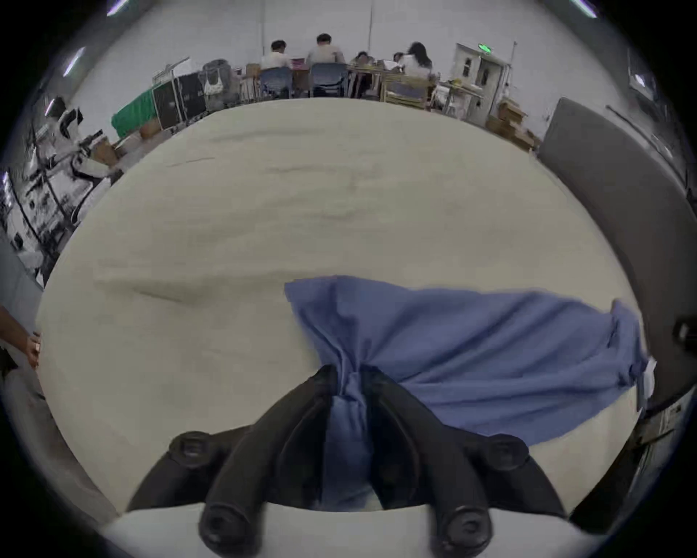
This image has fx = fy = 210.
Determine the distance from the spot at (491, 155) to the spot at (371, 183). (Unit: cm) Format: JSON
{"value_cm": 53.5}

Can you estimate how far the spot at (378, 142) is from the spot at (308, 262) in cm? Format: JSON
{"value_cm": 35.0}

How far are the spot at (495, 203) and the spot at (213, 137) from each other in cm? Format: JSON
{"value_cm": 70.6}

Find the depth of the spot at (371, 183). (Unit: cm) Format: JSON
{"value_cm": 26.7}

